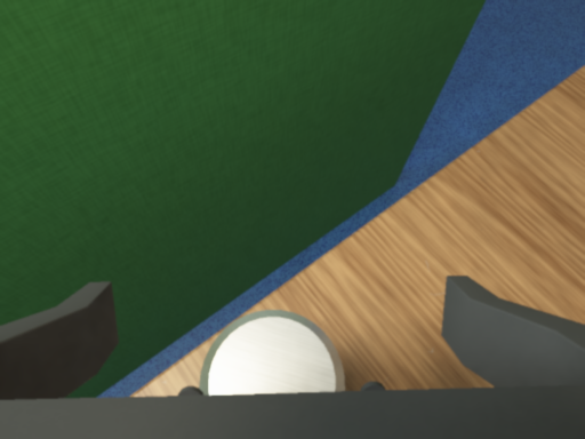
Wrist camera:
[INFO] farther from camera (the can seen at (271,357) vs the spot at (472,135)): The spot at (472,135)
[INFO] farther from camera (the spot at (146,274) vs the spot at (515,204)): The spot at (146,274)
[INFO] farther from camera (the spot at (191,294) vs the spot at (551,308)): The spot at (191,294)
